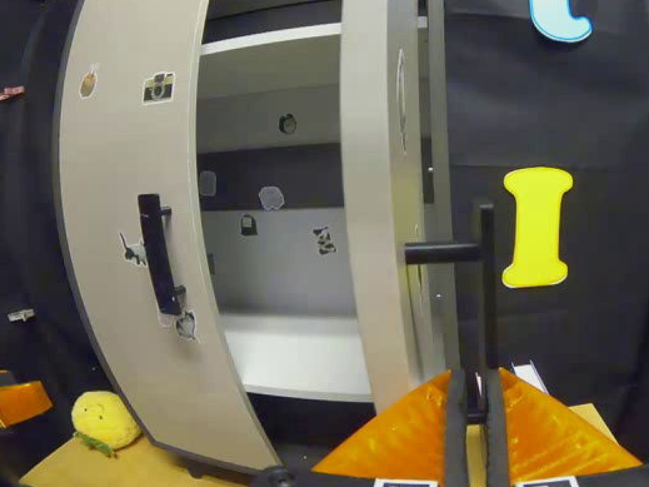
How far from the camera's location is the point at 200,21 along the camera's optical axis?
0.364m

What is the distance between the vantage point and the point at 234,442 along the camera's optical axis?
1.692ft

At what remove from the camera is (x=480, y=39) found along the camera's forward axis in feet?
2.226

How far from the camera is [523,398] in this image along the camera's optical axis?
0.346 ft

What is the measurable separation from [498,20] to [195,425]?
100.3 cm

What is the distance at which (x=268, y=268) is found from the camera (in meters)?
0.734

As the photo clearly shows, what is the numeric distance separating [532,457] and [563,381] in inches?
37.29

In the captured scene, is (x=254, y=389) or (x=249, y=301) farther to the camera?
(x=249, y=301)

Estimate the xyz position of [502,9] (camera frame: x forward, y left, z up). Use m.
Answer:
(0.652, -0.340, 0.569)

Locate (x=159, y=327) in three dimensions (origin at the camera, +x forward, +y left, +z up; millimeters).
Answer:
(461, 213, -119)

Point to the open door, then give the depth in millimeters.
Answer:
(380, 109), 111 millimeters

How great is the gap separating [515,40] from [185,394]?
93.5 cm

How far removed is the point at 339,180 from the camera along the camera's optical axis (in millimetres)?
650

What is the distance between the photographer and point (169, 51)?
14.48 inches

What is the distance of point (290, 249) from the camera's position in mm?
709

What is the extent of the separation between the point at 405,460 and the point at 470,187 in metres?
0.744

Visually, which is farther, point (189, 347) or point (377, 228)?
point (189, 347)

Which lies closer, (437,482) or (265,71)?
(437,482)
